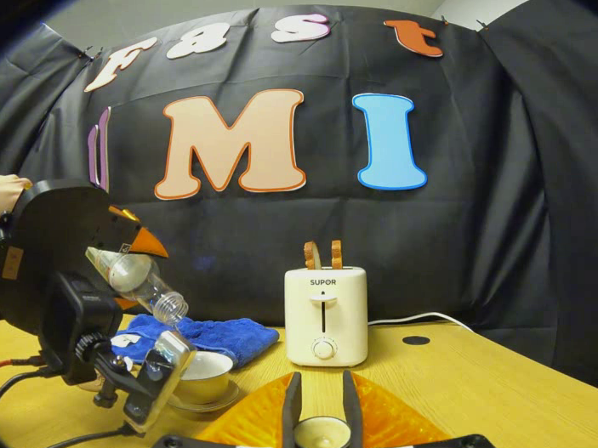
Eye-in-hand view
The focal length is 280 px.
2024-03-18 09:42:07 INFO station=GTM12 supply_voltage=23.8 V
- which is nearer, the spot near (204, 376) or the surface at (228, 426)
- the surface at (228, 426)
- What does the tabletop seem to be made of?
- It seems to be made of light-coloured wood or a wood-look surface.
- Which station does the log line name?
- The log line names station GTM12.
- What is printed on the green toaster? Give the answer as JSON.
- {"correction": "The toaster is white or cream, not green", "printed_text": "SUPOR"}
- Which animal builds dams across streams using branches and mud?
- The beaver
- How far does the spot near (323, 435) lie from the point of view of this shot, in mm?
- about 81 millimetres
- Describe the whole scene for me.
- A toaster with bread sticking out of the top stands on a wooden table, near a crumpled blue cloth and a white bowl. On the left, a robotic gripper holds a clear bottle tilted towards the bowl, and another gripper's jaws show at the bottom. Behind it all hangs a black curtain with large colourful letters on it.
- What's the camera depth reading for the surface at (376, 122), in mm?
- about 626 millimetres
- Looking at this photo, is the wooden table near (504, 403) or the white toaster near (326, 315) farther from where the picture was taken?
- the white toaster
